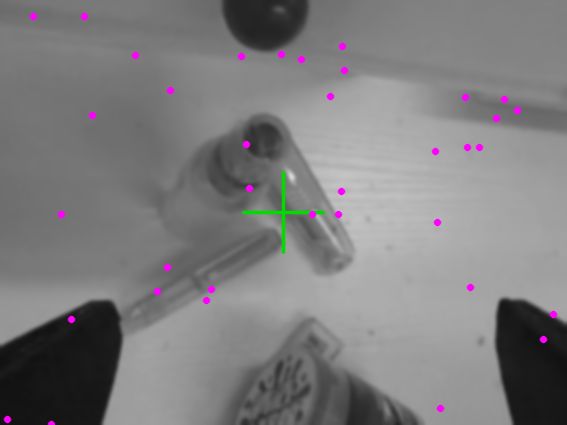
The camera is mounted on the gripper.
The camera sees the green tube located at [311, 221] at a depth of 34.8 cm.
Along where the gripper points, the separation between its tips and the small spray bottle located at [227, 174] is 8.6 cm.
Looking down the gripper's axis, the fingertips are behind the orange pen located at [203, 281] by 10.2 cm.
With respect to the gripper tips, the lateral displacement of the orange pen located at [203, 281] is 5.3 cm to the left.
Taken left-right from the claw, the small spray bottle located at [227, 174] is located 3.0 cm to the left.
